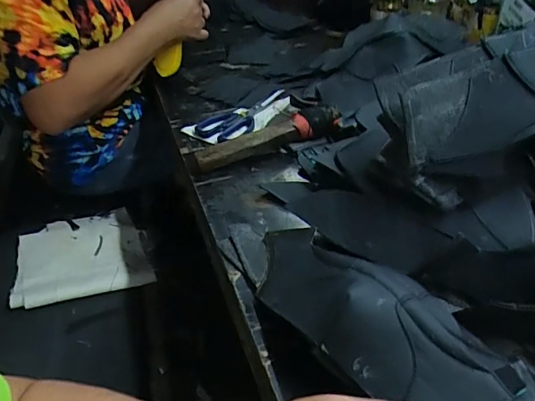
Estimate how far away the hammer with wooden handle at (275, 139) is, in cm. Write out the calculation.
Endpoints: (194, 160), (340, 114)
Physical size ≈ 21.1 cm
Size in pixels = √((340 − 194)² + (160 − 114)²) = 153 px
Focal length ≈ 440 px
Depth = focal length × physical size / size in pixels = 440 × 21.1 / 153 = 60.7 cm
